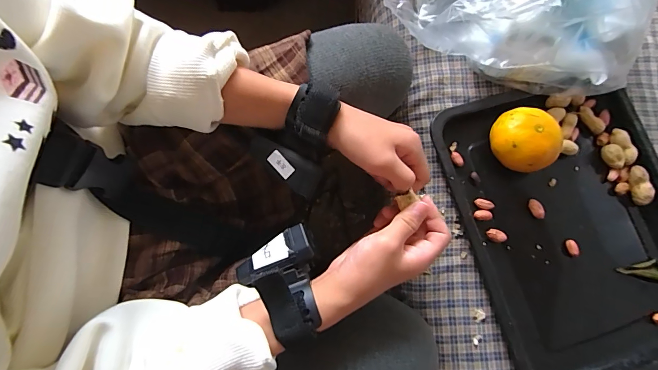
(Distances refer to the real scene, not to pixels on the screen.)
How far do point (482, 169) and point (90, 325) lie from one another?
1.211 ft

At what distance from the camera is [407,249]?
27.1 cm

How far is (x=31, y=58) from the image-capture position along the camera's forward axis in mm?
195

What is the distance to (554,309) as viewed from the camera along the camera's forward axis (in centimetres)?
35.5

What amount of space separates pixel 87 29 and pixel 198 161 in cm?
13.4

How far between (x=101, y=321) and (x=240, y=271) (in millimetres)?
101

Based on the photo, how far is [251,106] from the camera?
0.28m

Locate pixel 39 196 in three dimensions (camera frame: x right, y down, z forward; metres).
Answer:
(-0.199, 0.008, 0.240)

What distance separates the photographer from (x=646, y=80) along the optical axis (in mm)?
412

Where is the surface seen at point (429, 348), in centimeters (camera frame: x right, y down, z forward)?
(8.7, 14.1, 30.2)

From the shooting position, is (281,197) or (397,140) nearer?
(397,140)

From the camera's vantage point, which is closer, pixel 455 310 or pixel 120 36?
pixel 120 36

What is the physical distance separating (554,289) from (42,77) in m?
0.46

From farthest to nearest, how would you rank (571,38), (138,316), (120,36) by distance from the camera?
(571,38), (138,316), (120,36)

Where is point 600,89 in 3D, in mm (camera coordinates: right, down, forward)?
(284, -100, 367)

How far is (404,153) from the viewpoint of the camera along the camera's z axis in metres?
0.28

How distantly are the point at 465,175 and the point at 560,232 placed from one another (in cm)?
11.1

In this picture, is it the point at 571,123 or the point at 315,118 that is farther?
the point at 571,123

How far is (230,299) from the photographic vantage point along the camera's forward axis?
27.1 centimetres

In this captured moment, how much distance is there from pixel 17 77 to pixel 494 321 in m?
0.42

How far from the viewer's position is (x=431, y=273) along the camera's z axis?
35.8 centimetres

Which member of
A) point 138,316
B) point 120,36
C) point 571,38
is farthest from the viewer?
point 571,38

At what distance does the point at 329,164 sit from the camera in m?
0.76
